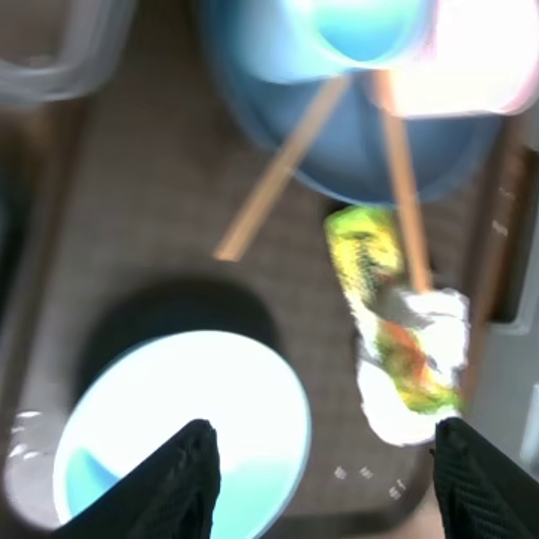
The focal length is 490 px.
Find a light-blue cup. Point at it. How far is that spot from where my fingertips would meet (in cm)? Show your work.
Where the fingertips would meet: pixel (316, 442), depth ≈ 9.5 cm
Light-blue cup: pixel (309, 39), depth ≈ 20.1 cm
Ahead = object depth − fingertip depth = 20.1 − 9.5 = 10.6 cm
Right of the fingertips ≈ -0.4 cm
Down from the fingertips ≈ -13.0 cm
Total distance = √(ahead² + right² + down²) = √(10.6² + (-0.4)² + (-13.0)²) = 16.8 cm
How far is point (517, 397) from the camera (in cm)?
36.7
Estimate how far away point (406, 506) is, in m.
0.366
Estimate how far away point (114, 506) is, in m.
0.061
